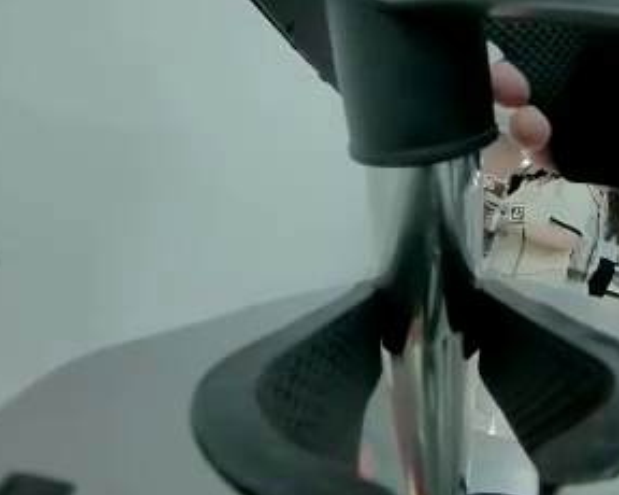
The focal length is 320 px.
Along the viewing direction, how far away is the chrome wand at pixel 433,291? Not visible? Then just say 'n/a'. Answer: About 0.068 m from the camera.
